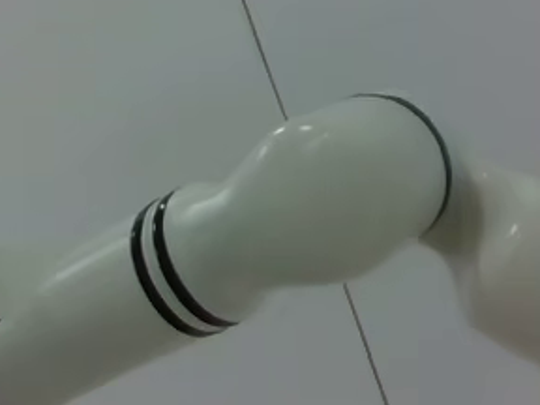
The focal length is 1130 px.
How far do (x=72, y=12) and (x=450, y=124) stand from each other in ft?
1.012

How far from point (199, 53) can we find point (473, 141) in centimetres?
22.4

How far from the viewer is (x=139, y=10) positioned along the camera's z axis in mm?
885

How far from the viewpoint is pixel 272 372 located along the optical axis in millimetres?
863

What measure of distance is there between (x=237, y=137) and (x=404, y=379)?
0.737 ft

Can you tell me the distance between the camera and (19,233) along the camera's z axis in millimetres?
854

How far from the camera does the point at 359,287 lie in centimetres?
87.7

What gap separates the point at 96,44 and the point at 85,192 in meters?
0.117

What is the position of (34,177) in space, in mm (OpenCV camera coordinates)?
(-180, -20, 861)

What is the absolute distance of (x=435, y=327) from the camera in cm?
88.0

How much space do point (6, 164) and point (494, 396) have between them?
412 millimetres

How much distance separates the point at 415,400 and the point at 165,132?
0.917 feet

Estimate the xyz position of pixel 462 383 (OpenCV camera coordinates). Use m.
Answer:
(0.145, 0.138, 0.877)

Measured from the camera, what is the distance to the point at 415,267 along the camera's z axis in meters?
0.884

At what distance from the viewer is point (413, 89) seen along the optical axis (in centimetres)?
90.0

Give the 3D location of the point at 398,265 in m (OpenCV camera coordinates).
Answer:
(0.099, 0.048, 0.883)

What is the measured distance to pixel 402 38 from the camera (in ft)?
2.958

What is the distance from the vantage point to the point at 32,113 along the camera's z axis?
34.13 inches
